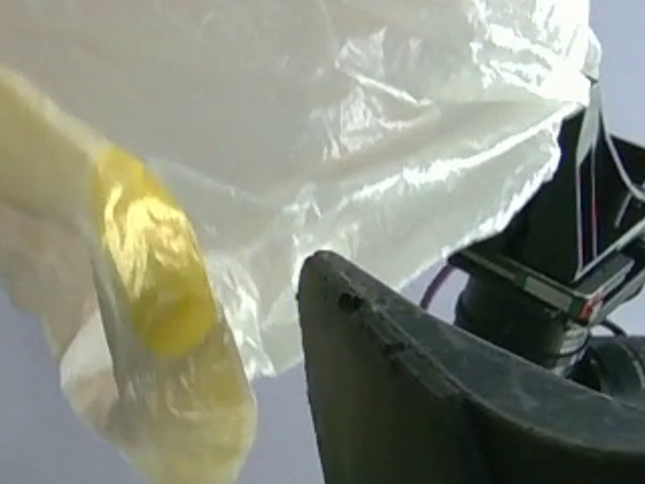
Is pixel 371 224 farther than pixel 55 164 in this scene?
Yes

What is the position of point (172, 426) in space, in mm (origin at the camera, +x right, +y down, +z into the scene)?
(-32, 38, 183)

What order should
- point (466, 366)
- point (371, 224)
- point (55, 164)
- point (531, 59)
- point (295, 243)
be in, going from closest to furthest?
1. point (466, 366)
2. point (55, 164)
3. point (295, 243)
4. point (371, 224)
5. point (531, 59)

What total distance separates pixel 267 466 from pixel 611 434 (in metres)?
0.795

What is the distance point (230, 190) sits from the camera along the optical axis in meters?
0.213

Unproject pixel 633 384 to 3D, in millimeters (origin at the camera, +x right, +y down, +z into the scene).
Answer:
(144, 66, 468)

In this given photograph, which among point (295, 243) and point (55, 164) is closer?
point (55, 164)

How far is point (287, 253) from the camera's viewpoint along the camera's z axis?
21.7cm

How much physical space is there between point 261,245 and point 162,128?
3.7 cm

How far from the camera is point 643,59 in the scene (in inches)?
32.86

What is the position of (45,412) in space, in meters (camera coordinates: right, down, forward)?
(-0.265, 0.165, 0.820)

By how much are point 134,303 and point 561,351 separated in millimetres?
301

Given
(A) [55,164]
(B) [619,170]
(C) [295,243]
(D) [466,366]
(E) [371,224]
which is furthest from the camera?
(B) [619,170]

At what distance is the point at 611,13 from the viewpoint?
2.675 feet

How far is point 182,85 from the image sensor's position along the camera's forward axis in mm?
211

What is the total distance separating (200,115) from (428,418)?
136 millimetres

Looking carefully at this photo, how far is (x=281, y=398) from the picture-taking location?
834mm

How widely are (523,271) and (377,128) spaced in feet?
0.554

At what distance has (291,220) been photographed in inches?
8.64

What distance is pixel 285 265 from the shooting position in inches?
8.52

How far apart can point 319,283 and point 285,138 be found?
0.312ft

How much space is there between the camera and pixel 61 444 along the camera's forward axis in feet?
2.733

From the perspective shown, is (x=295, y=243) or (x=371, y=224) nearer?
(x=295, y=243)
